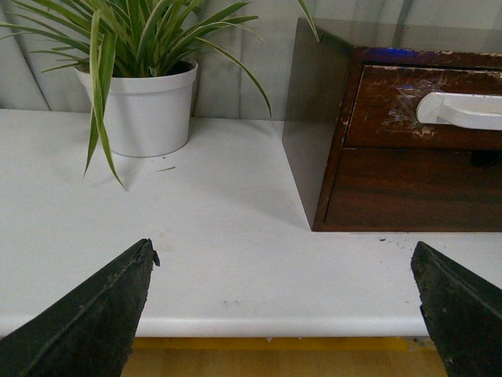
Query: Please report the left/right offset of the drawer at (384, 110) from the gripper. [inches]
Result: right: 4.7
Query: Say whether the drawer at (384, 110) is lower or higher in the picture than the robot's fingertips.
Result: higher
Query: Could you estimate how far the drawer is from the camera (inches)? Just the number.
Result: 11.8
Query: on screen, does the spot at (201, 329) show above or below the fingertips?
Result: below
